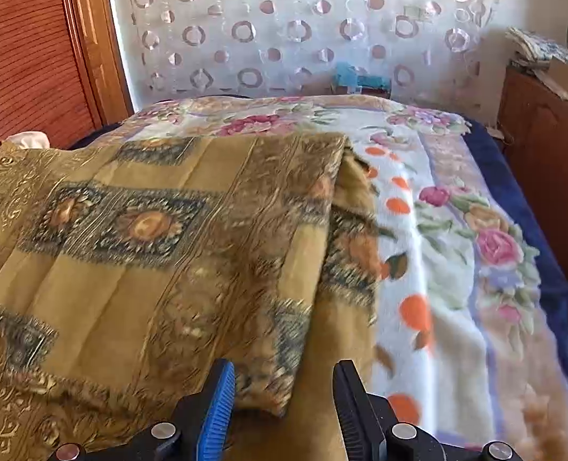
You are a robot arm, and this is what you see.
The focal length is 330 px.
Query: which one is more distant pixel 360,29 or the fleece blanket seen at 439,264
Result: pixel 360,29
Query: Let me know the depth of pixel 382,260. (Unit: centimetres) A rough figure will do. Don't use digits.
Result: twenty-one centimetres
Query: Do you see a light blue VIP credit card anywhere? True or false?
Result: false
